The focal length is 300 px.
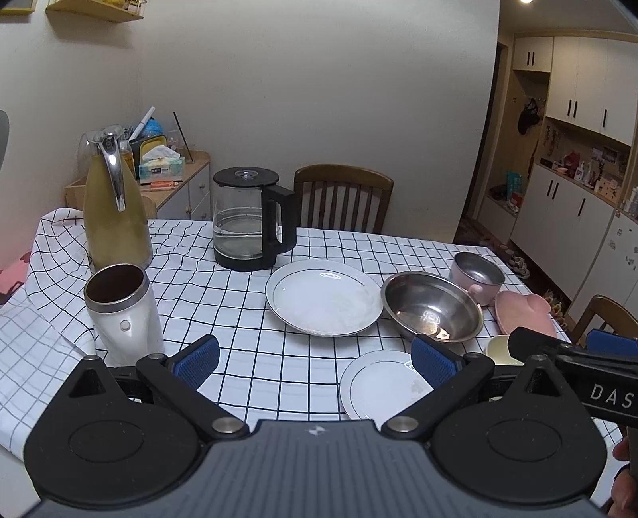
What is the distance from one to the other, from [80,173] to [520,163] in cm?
351.7

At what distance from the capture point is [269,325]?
0.465m

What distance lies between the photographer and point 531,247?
2.139m

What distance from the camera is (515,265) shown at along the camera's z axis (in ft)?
7.237

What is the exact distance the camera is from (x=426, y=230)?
4.902 feet

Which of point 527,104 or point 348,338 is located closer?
point 348,338

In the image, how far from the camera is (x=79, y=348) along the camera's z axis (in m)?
0.318

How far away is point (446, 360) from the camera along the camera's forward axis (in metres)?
0.106

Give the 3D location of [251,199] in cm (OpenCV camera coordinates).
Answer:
(-11.5, -11.8, 51.4)

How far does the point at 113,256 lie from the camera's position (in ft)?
1.573

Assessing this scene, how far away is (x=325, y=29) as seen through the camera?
0.955 metres

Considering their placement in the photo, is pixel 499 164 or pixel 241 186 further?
pixel 499 164

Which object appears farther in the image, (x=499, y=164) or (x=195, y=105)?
(x=499, y=164)

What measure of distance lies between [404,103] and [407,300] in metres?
1.015

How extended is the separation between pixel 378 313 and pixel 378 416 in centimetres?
17.9

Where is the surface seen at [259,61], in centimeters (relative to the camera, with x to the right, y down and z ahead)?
(-23.4, -85.3, 101.7)

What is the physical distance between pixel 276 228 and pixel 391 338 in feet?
0.941
